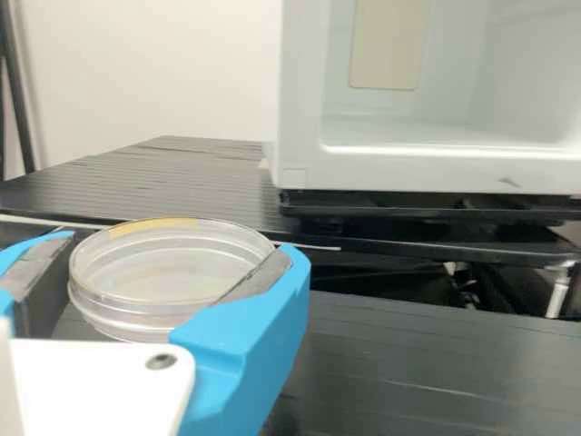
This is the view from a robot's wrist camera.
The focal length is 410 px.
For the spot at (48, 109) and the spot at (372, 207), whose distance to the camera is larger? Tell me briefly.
It's the spot at (48, 109).
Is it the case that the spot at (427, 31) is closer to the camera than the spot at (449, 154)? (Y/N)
N
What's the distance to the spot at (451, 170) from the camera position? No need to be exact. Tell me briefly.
It's roughly 13 inches from the lens.
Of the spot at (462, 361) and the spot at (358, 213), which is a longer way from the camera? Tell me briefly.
Farther: the spot at (358, 213)
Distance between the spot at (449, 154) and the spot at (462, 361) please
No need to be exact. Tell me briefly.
I get 7 inches.
